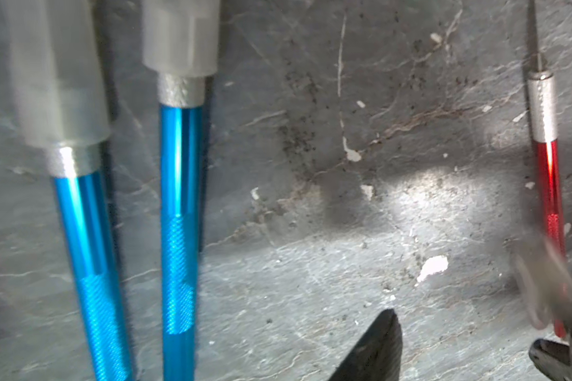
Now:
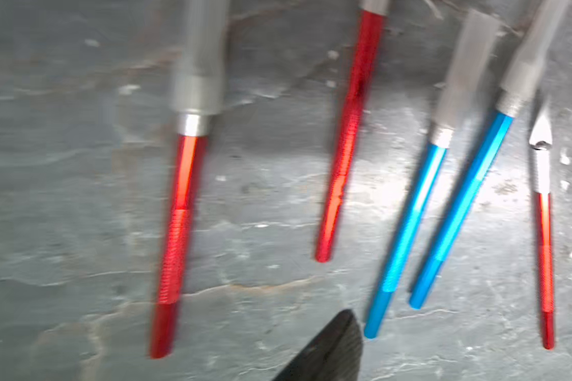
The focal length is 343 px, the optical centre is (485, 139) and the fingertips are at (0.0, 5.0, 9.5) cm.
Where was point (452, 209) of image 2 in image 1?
[166, 256]
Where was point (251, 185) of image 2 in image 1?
out of view
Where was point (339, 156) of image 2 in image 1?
out of view
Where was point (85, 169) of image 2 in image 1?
out of view
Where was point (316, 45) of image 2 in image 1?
out of view
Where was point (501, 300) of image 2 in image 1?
[331, 351]
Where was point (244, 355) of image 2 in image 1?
out of view
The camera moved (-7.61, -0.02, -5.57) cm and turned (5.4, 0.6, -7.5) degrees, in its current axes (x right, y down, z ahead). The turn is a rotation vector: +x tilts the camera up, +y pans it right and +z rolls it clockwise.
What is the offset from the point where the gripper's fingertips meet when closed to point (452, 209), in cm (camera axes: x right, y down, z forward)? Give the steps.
Same point in image 1: (166, 256)
Lens distortion: small
Without the rotation = (166, 256) rotated by (-5.4, -0.6, 7.5) degrees = (134, 249)
Disparity in x = 134 - 452 = -318 px
Pixels from centre = 134 - 485 = -351 px
Depth = (focal length * move right - pixels from centre * move ahead) / disparity = (343 * (-7.61) - (-351) * (-5.57)) / (-318) = (-2610.23 - 1955.07) / (-318) = -4565.3 / (-318) = 14.4 cm
Right of the camera = (x - centre x) * depth / focal length = (452 - 485) * 14.4 / 343 = -1.4 cm
Down from the camera = (y - centre y) * depth / focal length = (209 - 139) * 14.4 / 343 = 2.9 cm
Offset = (right, down, depth) - fingertips = (-1.4, 2.9, 14.4) - (0.0, 5.0, 9.5) = (-1.4, -2.1, 4.9) cm
Would the fingertips close on that exact spot? no
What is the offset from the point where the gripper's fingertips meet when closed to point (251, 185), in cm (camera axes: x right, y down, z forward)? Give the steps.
Same point in image 1: out of view, so can't triangulate
Depth by eye ~ 12.7 cm
Right of the camera = (x - centre x) * depth / focal length = (251 - 485) * 12.7 / 343 = -8.7 cm
Down from the camera = (y - centre y) * depth / focal length = (185 - 139) * 12.7 / 343 = 1.7 cm
Offset = (right, down, depth) - fingertips = (-8.7, 1.7, 12.7) - (0.0, 5.0, 9.5) = (-8.7, -3.3, 3.2) cm
Would the fingertips close on that exact spot? no
